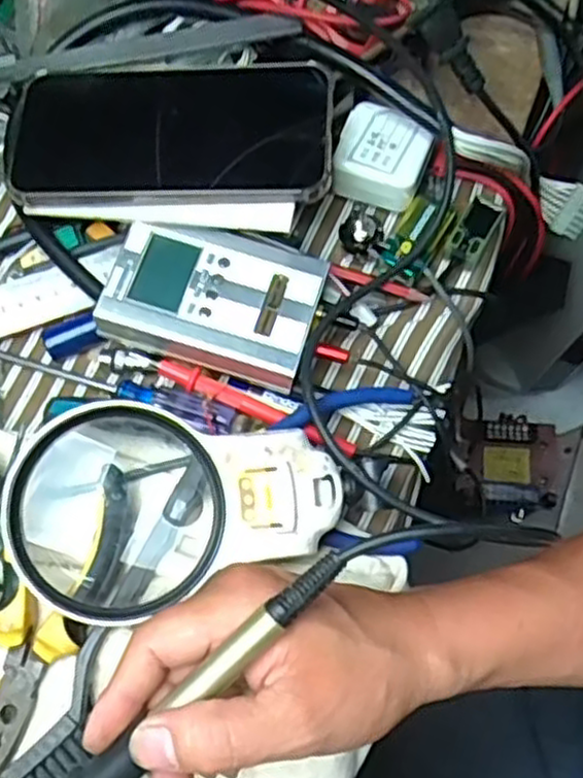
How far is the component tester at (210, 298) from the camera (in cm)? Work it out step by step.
Edges: (110, 273), (309, 332)
Physical size parallel to the image plane: about 10.7 cm
Size in the image = sqrt((309 - 110)^2 + (332 - 273)^2) = 208 px
Focal length: about 770 px
Depth = focal length * physical size / size in the image = 770 * 10.7 / 208 = 39.6 cm
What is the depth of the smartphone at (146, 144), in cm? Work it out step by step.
Edges: (5, 140), (328, 132)
Physical size parallel to the image plane: about 16.3 cm
Size in the image = sqrt((328 - 5)^2 + (140 - 132)^2) = 323 px
Depth = focal length * physical size / size in the image = 770 * 16.3 / 323 = 38.9 cm
